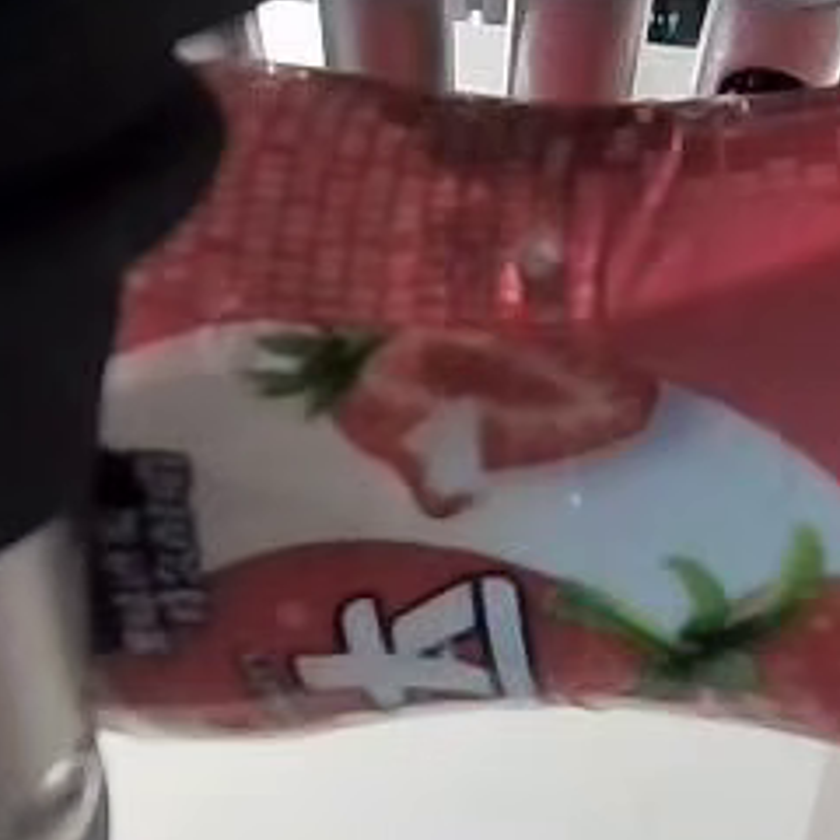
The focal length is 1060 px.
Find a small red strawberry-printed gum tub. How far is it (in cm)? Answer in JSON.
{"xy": [799, 414], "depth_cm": 8.0}
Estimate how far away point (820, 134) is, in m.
0.09
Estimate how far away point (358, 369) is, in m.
0.08
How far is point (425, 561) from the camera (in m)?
0.09
